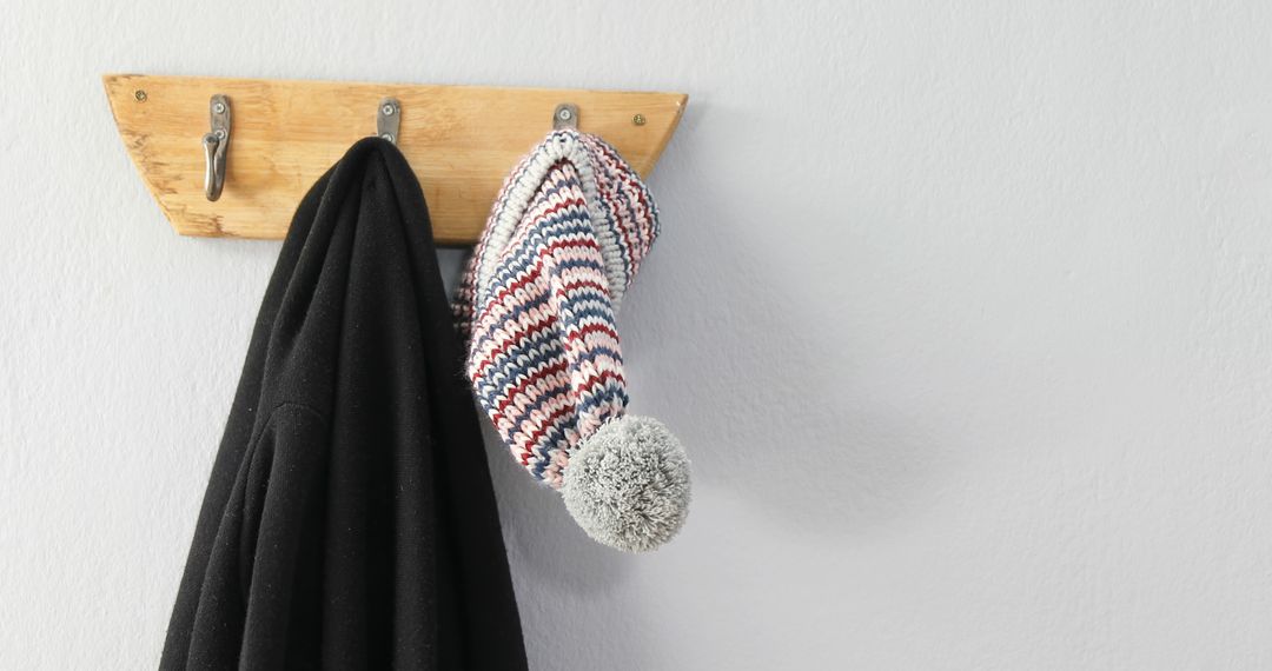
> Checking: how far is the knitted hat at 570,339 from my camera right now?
~33.0 inches
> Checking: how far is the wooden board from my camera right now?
~38.4 inches
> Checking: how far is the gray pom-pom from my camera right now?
~32.1 inches
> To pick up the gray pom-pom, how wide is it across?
~3.4 inches
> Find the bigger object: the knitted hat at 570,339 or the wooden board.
the wooden board
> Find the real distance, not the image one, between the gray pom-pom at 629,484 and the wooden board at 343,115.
~14.7 inches
